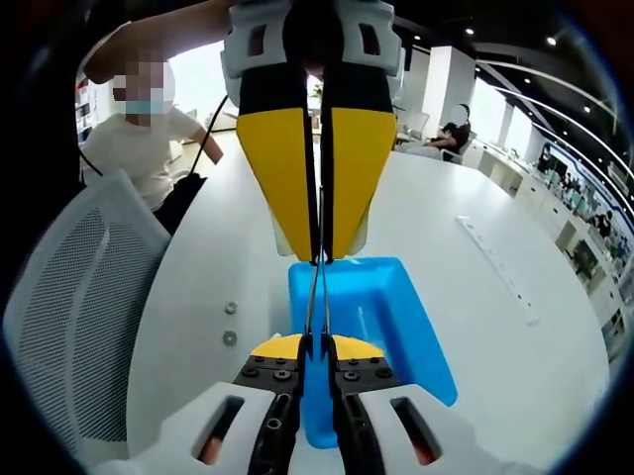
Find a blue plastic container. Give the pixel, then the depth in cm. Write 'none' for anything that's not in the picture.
(396, 328), 20.4cm
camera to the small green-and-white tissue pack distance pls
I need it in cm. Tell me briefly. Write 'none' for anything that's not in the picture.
none
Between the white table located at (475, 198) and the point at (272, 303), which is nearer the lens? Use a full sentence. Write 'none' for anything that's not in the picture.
Between the point at (272, 303) and the white table located at (475, 198), the one more in the foreground is the point at (272, 303).
